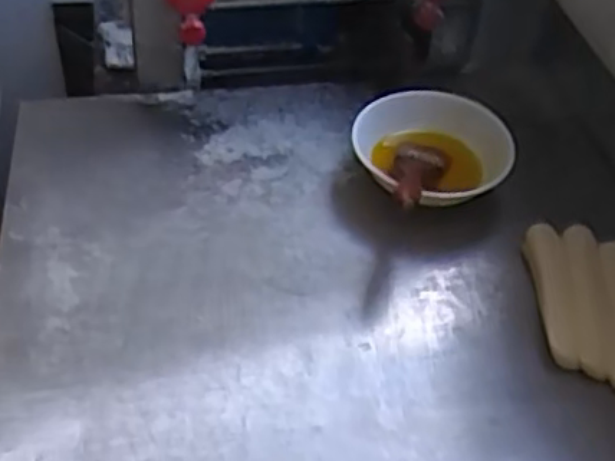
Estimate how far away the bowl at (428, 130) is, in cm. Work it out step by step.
Edges: (352, 148), (516, 148)
Actual span: about 15.8 cm
Span in pixels = 516 - 352 = 164 px
Focal length: about 810 px
Depth = focal length * actual span / span in pixels = 810 * 15.8 / 164 = 78.0 cm
